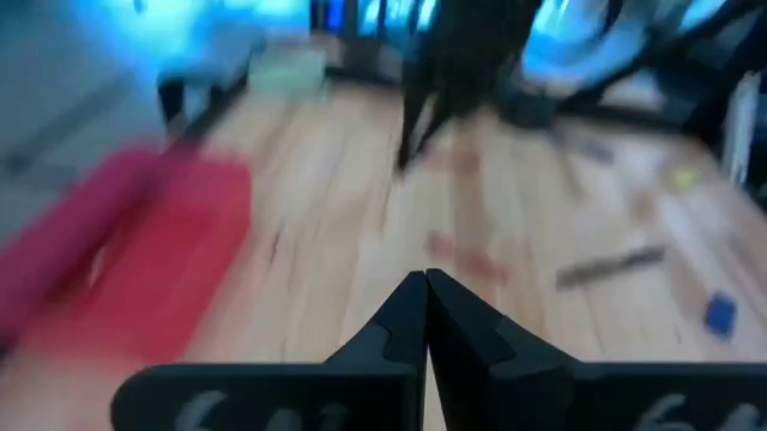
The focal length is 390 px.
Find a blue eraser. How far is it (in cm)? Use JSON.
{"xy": [723, 307], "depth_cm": 36.8}
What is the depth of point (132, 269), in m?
0.334
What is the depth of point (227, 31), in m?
2.912
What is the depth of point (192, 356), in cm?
28.5
